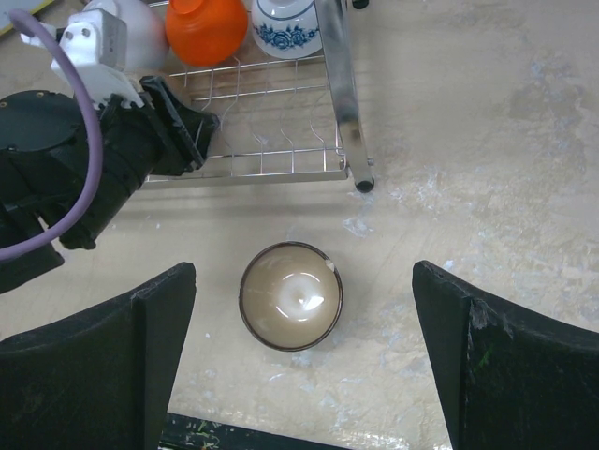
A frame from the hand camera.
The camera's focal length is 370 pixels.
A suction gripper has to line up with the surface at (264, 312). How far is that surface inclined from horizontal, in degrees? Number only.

73

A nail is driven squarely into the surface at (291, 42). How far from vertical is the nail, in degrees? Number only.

70

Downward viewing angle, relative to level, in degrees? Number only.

71

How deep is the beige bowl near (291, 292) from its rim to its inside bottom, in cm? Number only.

6

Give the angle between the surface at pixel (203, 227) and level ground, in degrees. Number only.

0

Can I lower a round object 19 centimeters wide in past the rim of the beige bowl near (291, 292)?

No.

